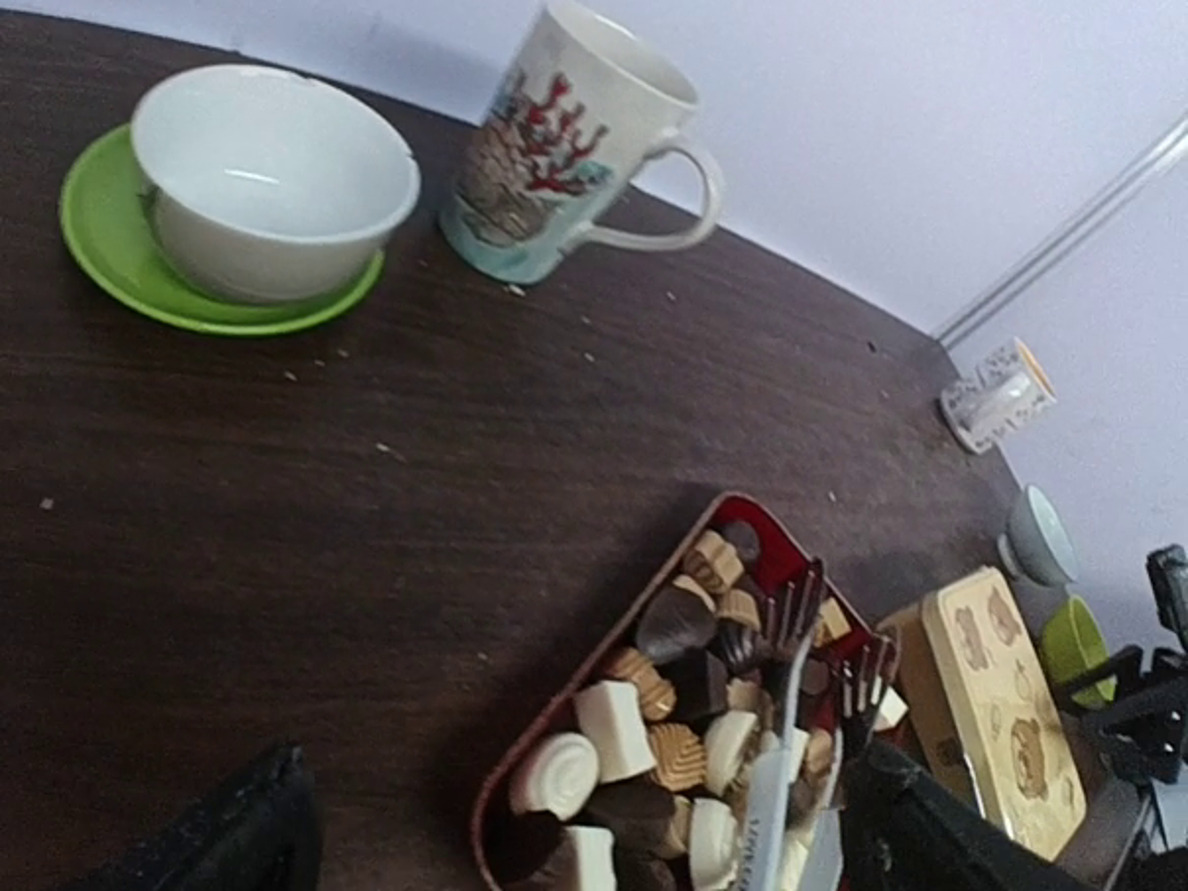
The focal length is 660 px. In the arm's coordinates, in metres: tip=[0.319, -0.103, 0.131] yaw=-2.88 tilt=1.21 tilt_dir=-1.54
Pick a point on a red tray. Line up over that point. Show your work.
Red tray: pixel (783, 561)
Spot straight below the gripper: (372, 838)
Offset right in the picture ≈ 0.194 m
Offset up in the picture ≈ 0.157 m
Picture right, in the arm's axes = (cos(yaw), sin(yaw)) = (cos(-2.88), sin(-2.88)) = (-0.966, -0.259)
Picture up, in the arm's axes = (-sin(yaw), cos(yaw)) = (0.259, -0.966)
Move = offset right * picture right + offset up * picture up = 0.194 * (-0.966, -0.259) + 0.157 * (0.259, -0.966) = (-0.147, -0.202) m
New position = tip + move = (0.319, -0.103) + (-0.147, -0.202) = (0.172, -0.305) m
Distance to move = sqrt((-0.147)^2 + (-0.202)^2) = 0.250 m
Lined up before moving (within 0.02 m)? 0.250 >= 0.02, so no
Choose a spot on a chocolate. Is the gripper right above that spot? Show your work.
Chocolate: pixel (634, 809)
Spot straight below the gripper: (372, 838)
Offset right in the picture ≈ 0.081 m
Offset up in the picture ≈ 0.018 m
Picture right, in the arm's axes = (cos(yaw), sin(yaw)) = (cos(-2.88), sin(-2.88)) = (-0.966, -0.259)
Picture up, in the arm's axes = (-sin(yaw), cos(yaw)) = (0.259, -0.966)
Move = offset right * picture right + offset up * picture up = 0.081 * (-0.966, -0.259) + 0.018 * (0.259, -0.966) = (-0.074, -0.038) m
New position = tip + move = (0.319, -0.103) + (-0.074, -0.038) = (0.245, -0.141) m
Distance to move = sqrt((-0.074)^2 + (-0.038)^2) = 0.083 m
Lined up (within 0.02 m)? 0.083 >= 0.02, so no
